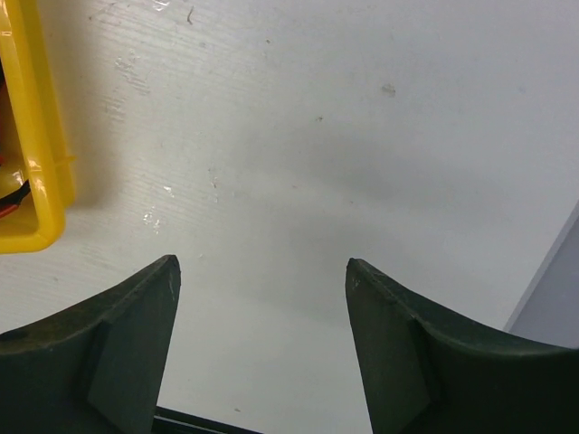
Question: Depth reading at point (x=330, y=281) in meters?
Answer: Around 0.324 metres

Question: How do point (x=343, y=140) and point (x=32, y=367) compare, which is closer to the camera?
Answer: Point (x=32, y=367)

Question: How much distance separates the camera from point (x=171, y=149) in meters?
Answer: Around 0.282 metres

